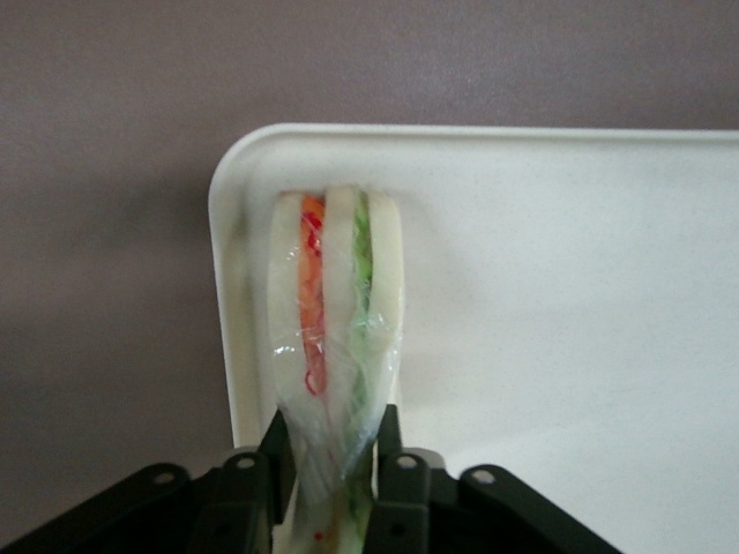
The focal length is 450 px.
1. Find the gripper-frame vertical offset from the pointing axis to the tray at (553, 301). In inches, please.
1.4 inches up
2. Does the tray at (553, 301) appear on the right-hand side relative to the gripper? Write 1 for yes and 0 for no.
1
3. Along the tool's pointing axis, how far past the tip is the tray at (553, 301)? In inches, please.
approx. 2.0 inches
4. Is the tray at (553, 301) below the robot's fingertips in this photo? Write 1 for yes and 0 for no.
0
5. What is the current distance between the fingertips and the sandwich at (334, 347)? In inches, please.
approx. 1.6 inches
